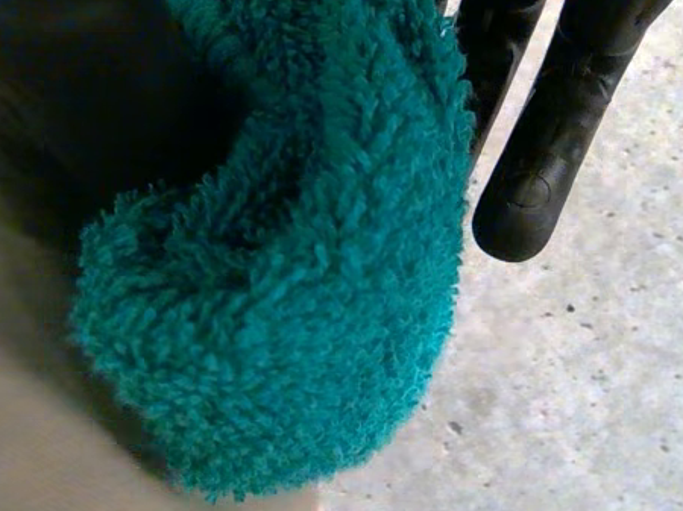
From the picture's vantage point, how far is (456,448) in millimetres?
515

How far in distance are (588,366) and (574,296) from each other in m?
0.061

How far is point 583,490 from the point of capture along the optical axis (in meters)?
0.508

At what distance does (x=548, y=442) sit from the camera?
0.514 meters

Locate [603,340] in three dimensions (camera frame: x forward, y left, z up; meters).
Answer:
(0.523, -0.227, -0.074)

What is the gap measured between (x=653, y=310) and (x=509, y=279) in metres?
0.127

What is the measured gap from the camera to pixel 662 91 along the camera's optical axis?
548mm

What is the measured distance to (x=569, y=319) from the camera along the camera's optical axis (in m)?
0.526

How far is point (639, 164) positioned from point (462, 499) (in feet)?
1.101

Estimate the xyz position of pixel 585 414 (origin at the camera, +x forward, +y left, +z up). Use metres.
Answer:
(0.516, -0.208, -0.136)

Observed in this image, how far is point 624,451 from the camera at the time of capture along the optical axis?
1.677 ft

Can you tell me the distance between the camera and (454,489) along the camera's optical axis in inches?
20.13

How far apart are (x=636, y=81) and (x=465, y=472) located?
38.6 centimetres

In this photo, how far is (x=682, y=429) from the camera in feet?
1.680

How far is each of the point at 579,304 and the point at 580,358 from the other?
0.047 meters

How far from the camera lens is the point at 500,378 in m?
0.521

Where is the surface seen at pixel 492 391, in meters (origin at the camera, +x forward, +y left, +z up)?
(0.520, -0.130, -0.118)
